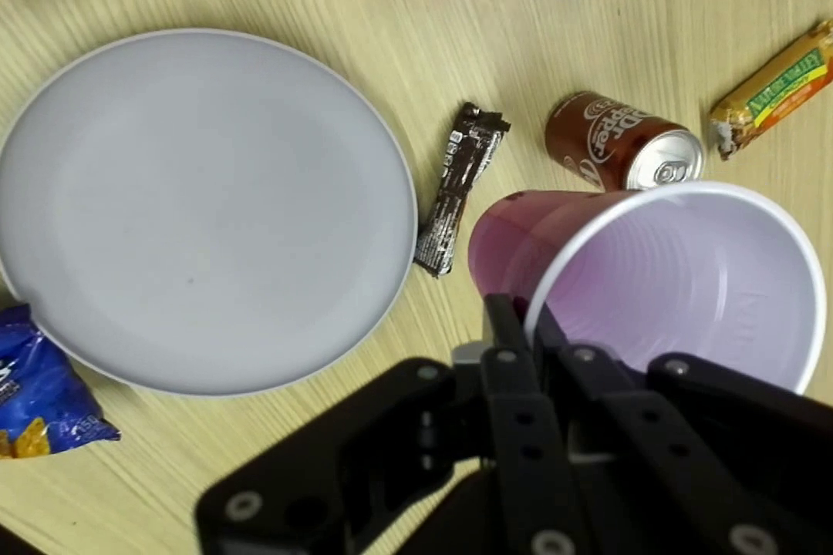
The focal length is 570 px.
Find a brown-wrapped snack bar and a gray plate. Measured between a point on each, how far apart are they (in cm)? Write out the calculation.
Brown-wrapped snack bar: at (806, 66), depth ≈ 42.4 cm
Gray plate: at (207, 209), depth ≈ 38.0 cm
Difference in the image plane ≈ 44.8 cm
Depth difference = 42.4 − 38.0 = 4.4 cm
Total distance = √(difference in the image plane² + depth difference²) = √(44.8² + 4.4²) = 45.0 cm
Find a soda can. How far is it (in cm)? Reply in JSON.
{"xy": [628, 149], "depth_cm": 34.0}
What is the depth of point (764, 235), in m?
0.169
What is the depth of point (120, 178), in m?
0.355
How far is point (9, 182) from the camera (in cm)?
33.9
